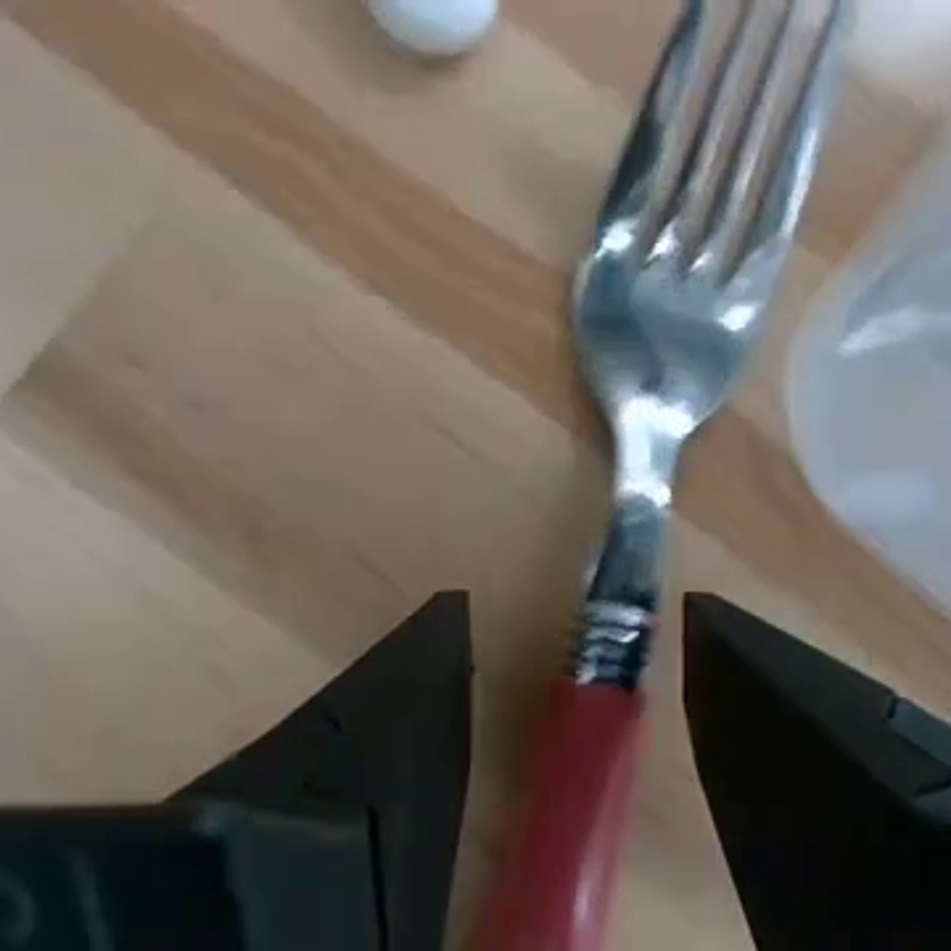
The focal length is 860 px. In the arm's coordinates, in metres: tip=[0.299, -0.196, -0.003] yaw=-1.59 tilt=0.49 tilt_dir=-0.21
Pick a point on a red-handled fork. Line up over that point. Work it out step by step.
Red-handled fork: at (630, 503)
Spot straight below the gripper: (586, 619)
Error right in the image ≈ 0.006 m
Error up in the image ≈ 0.015 m
Image right, in the arm's axes = (cos(yaw), sin(yaw)) = (cos(-1.59), sin(-1.59)) = (-0.019, -1.000)
Image up, in the arm's axes = (-sin(yaw), cos(yaw)) = (1.000, -0.019)
Move = error right · image right + error up · image up = 0.006 · (-0.019, -1.000) + 0.015 · (1.000, -0.019) = (0.015, -0.006) m
Goal = tip + move = (0.299, -0.196) + (0.015, -0.006) = (0.314, -0.202) m
Length of the move = √(0.015² + (-0.006)²) = 0.016 m
Lined up before the move (within 0.02 m)? 0.016 < 0.02, so yes
